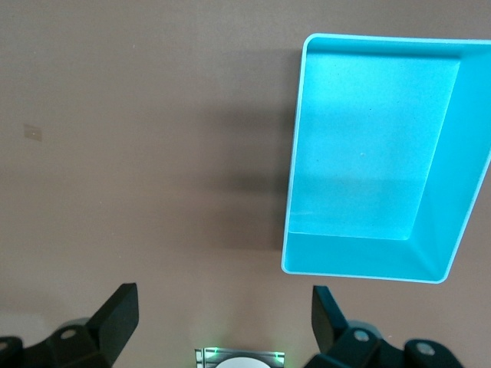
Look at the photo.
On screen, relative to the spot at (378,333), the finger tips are higher.
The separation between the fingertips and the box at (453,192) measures 0.396m.
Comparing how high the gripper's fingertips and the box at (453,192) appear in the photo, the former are lower.
